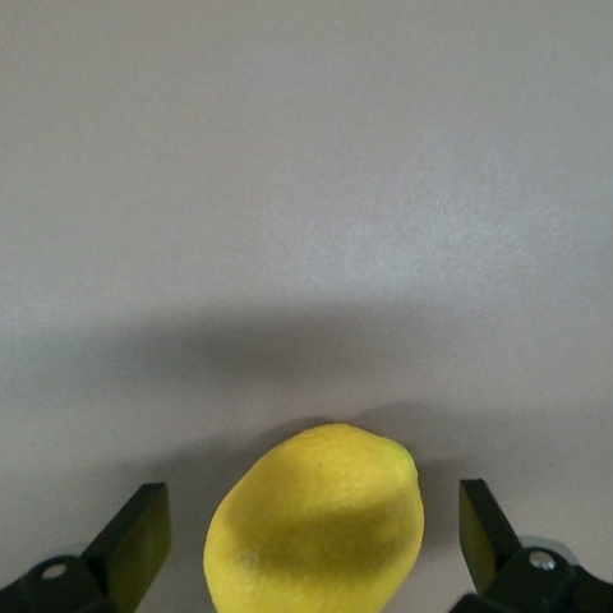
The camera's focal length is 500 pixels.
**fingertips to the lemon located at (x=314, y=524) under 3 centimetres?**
yes

